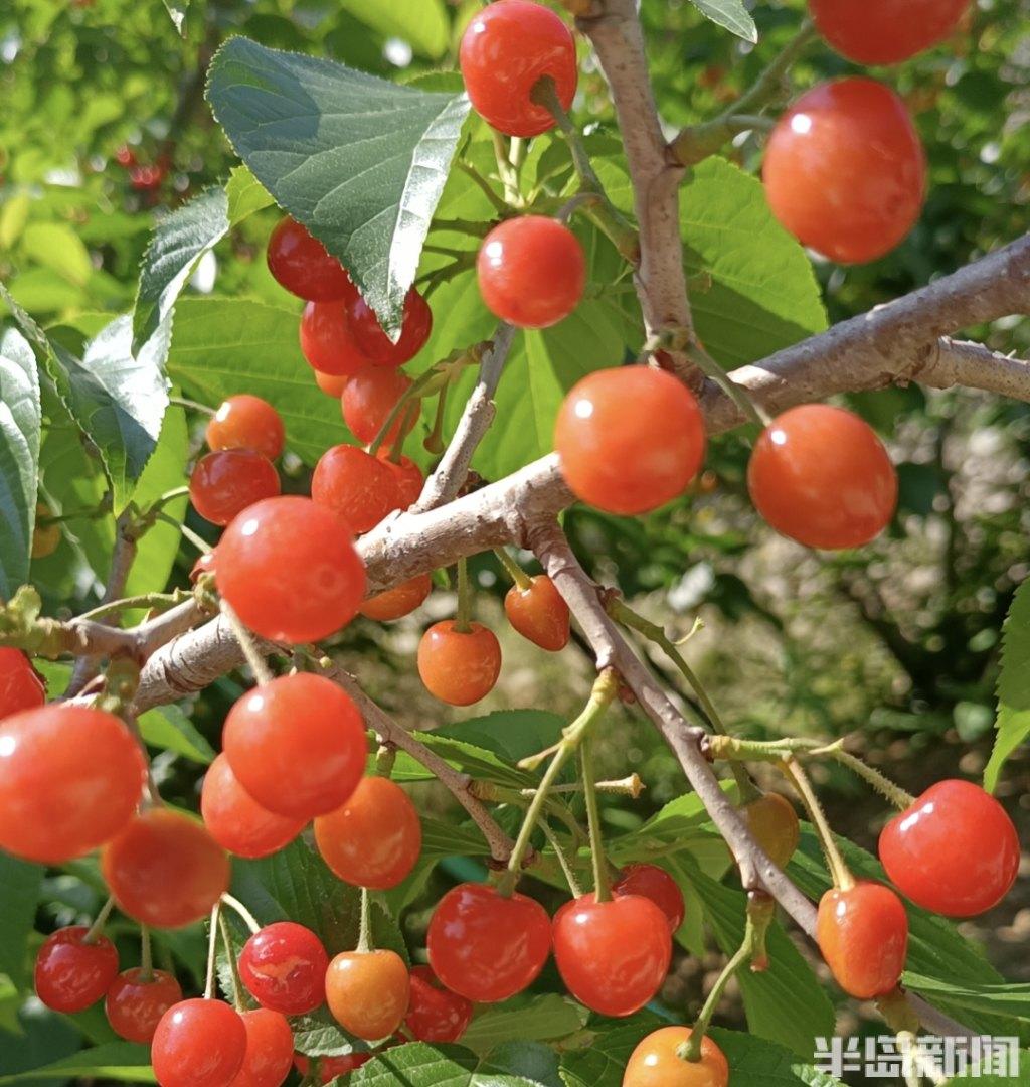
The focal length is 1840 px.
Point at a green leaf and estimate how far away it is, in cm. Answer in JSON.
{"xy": [341, 155], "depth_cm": 21.1}
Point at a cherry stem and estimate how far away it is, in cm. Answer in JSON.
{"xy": [552, 773], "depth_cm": 18.5}
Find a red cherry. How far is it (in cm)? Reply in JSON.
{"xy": [846, 170], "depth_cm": 16.1}
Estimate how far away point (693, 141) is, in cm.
17.6
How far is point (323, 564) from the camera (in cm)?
17.3
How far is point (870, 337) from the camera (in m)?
0.19
